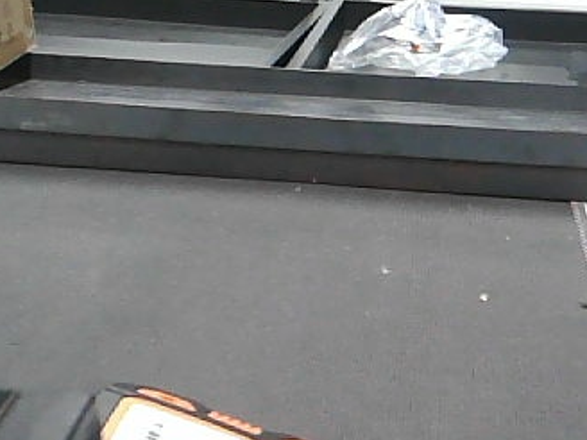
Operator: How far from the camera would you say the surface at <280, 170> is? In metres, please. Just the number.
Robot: 0.948
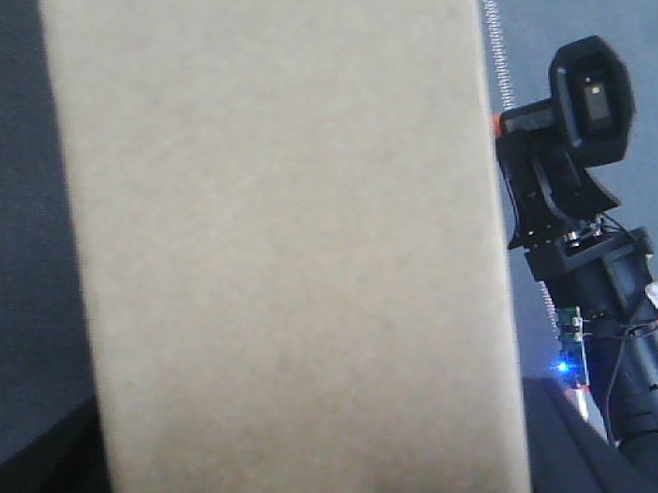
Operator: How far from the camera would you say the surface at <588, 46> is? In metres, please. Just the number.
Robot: 0.327
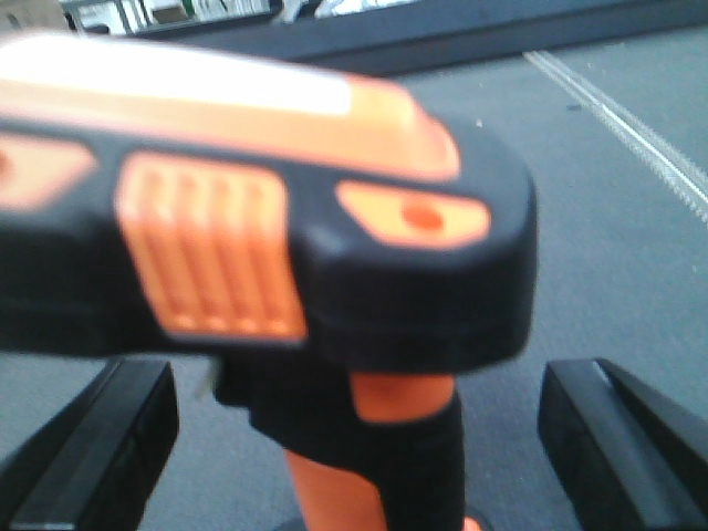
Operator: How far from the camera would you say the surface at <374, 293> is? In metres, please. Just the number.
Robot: 0.063
